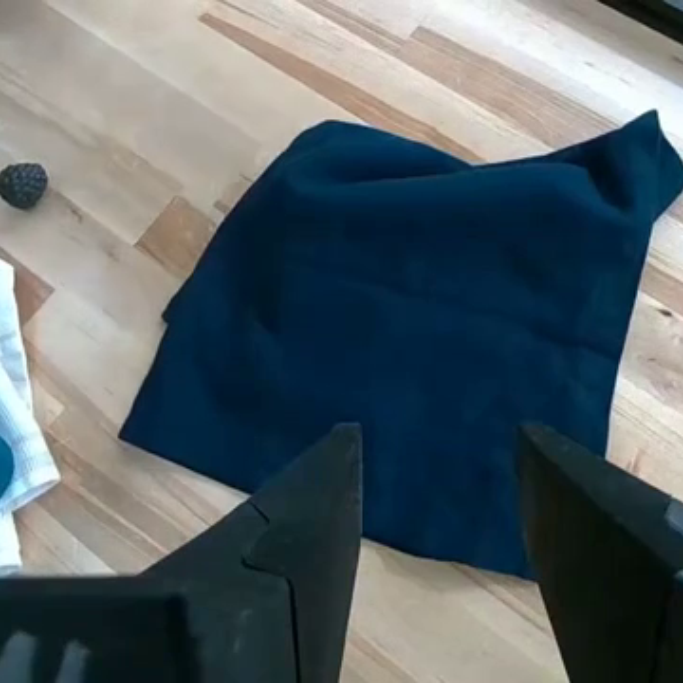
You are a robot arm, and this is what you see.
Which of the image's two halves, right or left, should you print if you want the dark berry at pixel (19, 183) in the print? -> left
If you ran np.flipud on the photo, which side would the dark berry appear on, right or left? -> left
